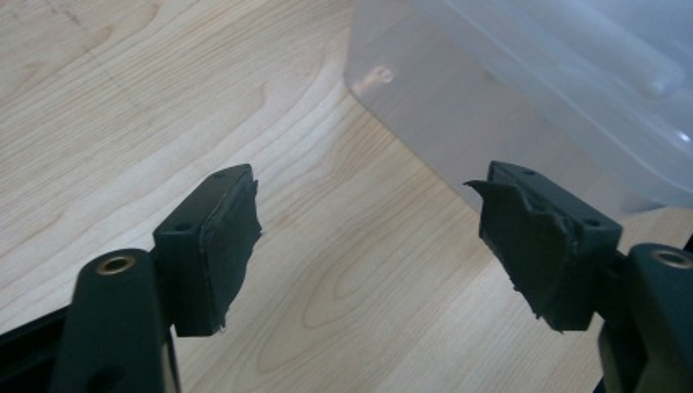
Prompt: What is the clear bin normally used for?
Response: It is normally used for storing and organizing things.

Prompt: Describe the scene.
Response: Two dark gripper fingers with ragged, worn pads reach in from the left and right over a light wood-grain surface. A translucent plastic container sits at the upper right, partly out of view. The space between the fingers is empty.

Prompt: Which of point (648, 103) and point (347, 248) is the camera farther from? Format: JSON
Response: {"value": "point (347, 248)"}

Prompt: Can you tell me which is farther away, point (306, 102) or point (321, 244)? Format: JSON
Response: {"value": "point (306, 102)"}

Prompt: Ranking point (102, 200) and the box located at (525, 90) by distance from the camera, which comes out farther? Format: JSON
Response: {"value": "point (102, 200)"}

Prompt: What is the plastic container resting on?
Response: Table

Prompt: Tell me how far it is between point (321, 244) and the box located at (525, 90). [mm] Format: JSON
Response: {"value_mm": 123}

